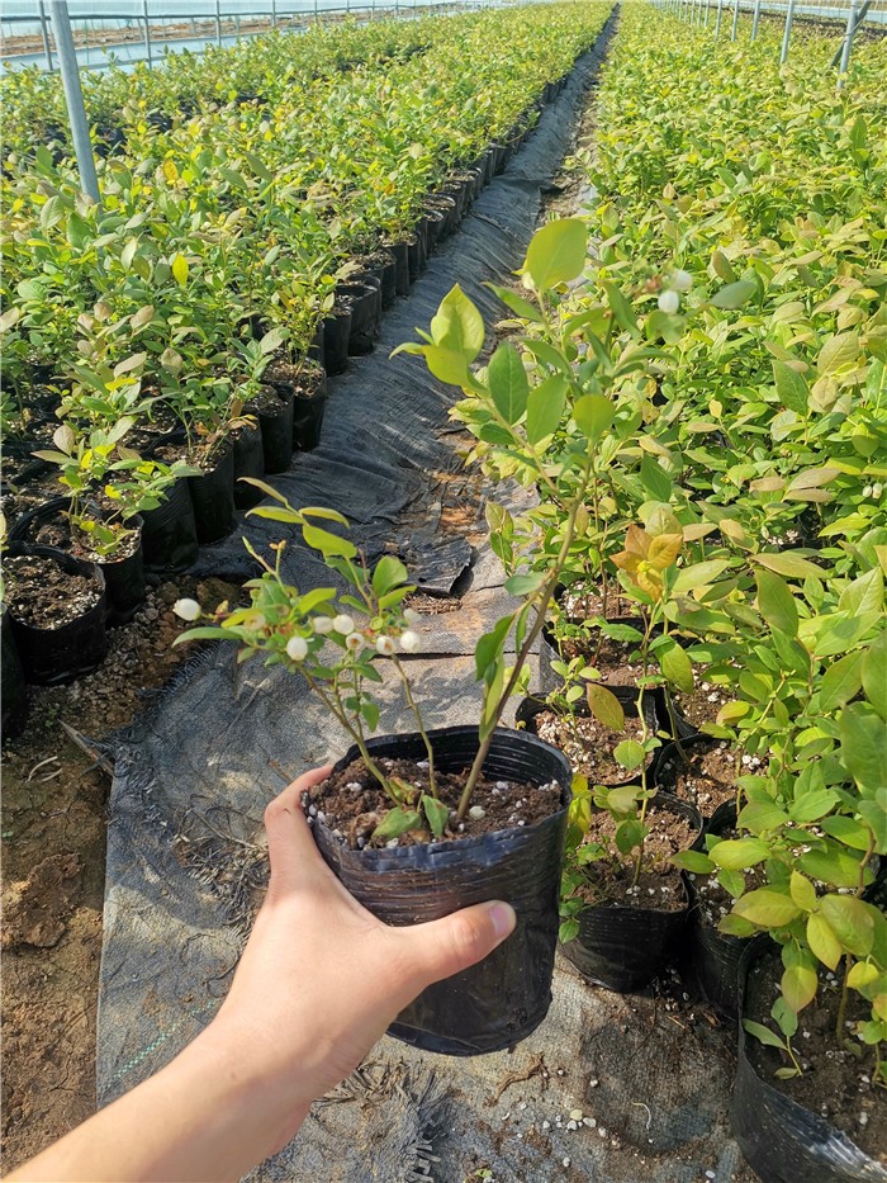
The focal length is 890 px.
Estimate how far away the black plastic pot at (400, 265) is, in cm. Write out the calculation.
Edge pixels: (397, 242), (406, 295)
Real size ≈ 15.9 cm
Apparent size = √((406 − 397)² + (295 − 242)²) = 54 px
Depth = focal length × real size ÷ apparent size = 890 × 15.9 ÷ 54 = 262.1 cm
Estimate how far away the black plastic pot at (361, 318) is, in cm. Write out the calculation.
Edge pixels: (354, 281), (368, 353)
Real size ≈ 18.0 cm
Apparent size = √((368 − 354)² + (353 − 281)²) = 73 px
Depth = focal length × real size ÷ apparent size = 890 × 18.0 ÷ 73 = 219.5 cm
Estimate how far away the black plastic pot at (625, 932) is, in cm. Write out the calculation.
Edge pixels: (696, 812), (587, 982)
Real size ≈ 18.5 cm
Apparent size = √((696 − 587)² + (982 − 812)²) = 202 px
Depth = focal length × real size ÷ apparent size = 890 × 18.5 ÷ 202 = 81.5 cm
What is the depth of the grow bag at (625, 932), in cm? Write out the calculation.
Edge pixels: (696, 812), (587, 982)
Real size ≈ 18.5 cm
Apparent size = √((696 − 587)² + (982 − 812)²) = 202 px
Depth = focal length × real size ÷ apparent size = 890 × 18.5 ÷ 202 = 81.5 cm
